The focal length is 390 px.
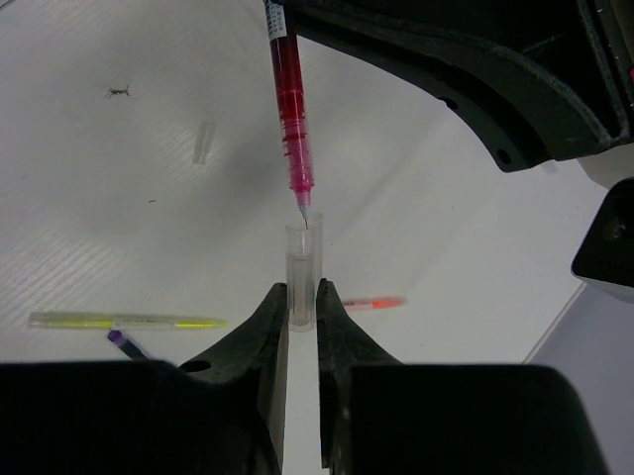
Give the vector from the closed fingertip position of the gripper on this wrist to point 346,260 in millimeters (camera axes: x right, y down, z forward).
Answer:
(33, 1, 249)

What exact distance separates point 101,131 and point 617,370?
27.63 inches

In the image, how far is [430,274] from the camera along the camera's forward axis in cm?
46.1

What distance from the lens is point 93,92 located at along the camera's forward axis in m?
0.27

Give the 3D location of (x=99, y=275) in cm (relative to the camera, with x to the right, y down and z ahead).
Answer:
(-16.6, 2.7, 29.3)

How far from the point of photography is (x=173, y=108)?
292 millimetres

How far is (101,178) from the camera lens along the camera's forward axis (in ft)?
0.92

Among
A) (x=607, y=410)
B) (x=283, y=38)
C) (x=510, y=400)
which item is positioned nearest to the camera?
(x=510, y=400)

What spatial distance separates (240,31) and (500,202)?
36.6cm

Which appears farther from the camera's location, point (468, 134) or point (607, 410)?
point (607, 410)

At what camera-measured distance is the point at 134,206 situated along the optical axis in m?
0.29

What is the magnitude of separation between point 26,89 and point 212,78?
0.397 ft

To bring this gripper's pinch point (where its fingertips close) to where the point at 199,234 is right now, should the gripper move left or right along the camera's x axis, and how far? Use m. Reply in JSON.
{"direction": "left", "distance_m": 0.093}

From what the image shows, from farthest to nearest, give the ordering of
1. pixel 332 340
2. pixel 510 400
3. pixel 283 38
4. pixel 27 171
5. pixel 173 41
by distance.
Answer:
1. pixel 173 41
2. pixel 27 171
3. pixel 283 38
4. pixel 332 340
5. pixel 510 400

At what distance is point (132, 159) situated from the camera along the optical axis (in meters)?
0.29

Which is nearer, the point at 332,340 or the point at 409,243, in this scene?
the point at 332,340

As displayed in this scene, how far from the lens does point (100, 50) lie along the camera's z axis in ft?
0.86

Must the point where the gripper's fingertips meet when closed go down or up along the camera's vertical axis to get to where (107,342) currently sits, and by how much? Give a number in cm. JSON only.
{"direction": "down", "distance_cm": 6.2}

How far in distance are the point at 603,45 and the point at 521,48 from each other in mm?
21

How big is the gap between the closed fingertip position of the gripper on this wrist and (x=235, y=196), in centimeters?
20.0

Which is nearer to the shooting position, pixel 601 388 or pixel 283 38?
pixel 283 38

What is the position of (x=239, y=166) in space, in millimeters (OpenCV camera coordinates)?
(-66, -61, 325)

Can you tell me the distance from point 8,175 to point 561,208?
0.63 metres

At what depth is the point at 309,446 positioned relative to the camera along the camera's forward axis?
428mm

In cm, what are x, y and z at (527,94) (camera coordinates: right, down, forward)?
(6.6, -4.6, 12.3)

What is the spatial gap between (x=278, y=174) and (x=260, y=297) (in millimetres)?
113

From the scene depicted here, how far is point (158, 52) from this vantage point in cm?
27.9
